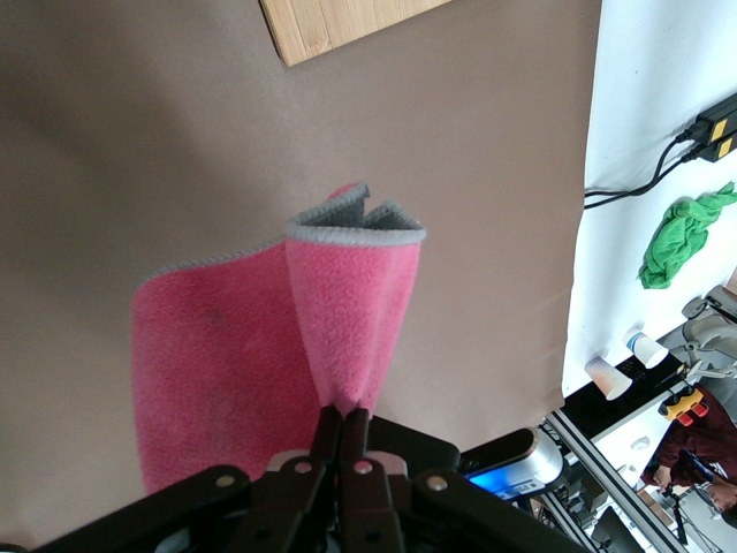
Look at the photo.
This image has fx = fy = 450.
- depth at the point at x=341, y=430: 143 mm
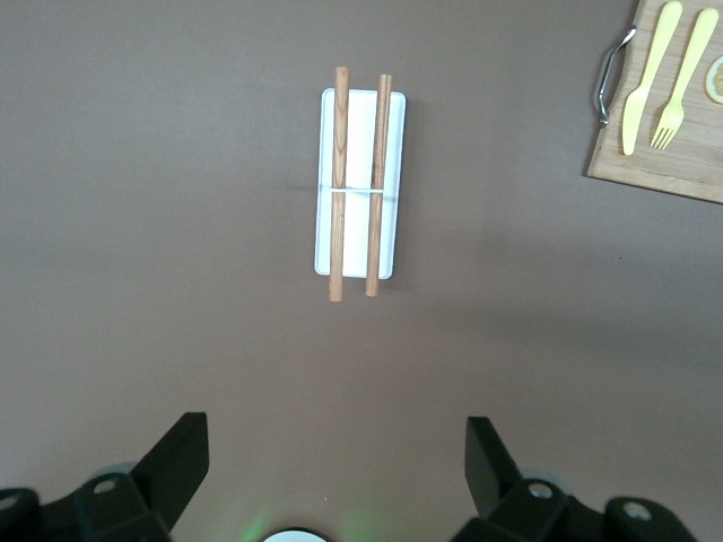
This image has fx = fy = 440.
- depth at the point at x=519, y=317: 616 mm
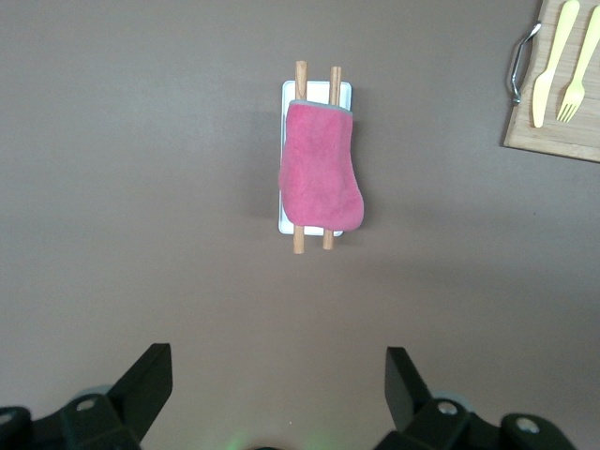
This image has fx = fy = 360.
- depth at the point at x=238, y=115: 582 mm
